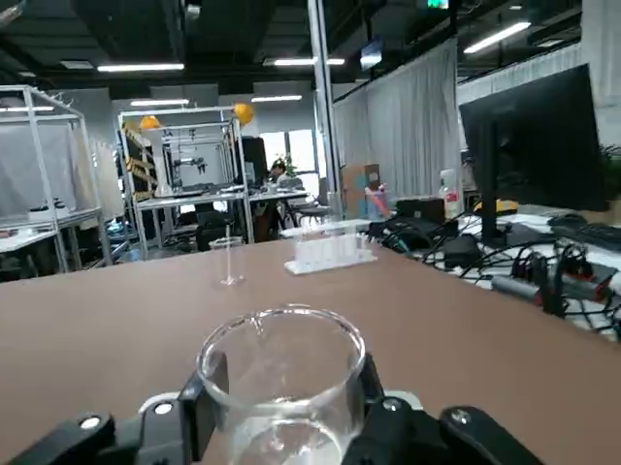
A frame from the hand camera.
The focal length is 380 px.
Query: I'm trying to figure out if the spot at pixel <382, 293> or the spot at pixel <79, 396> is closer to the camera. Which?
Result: spot at pixel <79, 396>
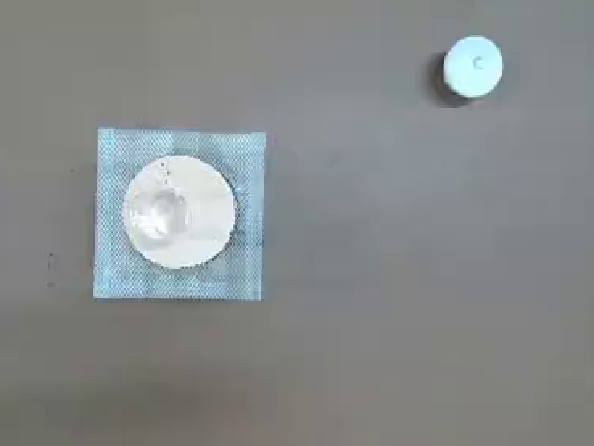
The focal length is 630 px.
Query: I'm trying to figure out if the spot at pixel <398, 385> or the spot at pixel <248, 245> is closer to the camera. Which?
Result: spot at pixel <248, 245>
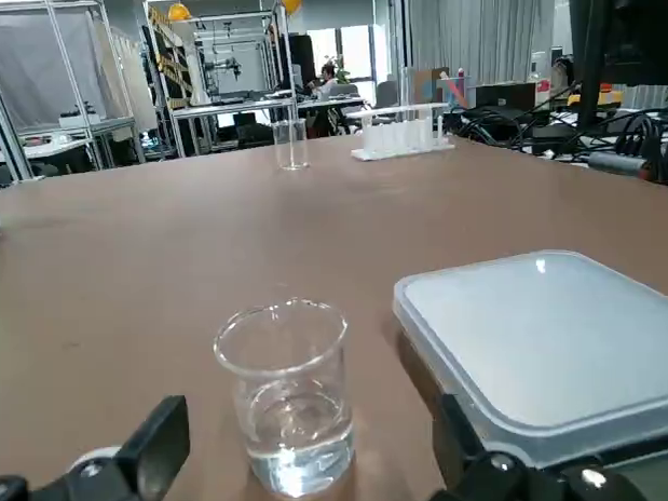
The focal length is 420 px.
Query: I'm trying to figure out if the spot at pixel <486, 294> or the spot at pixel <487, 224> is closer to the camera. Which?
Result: spot at pixel <486, 294>
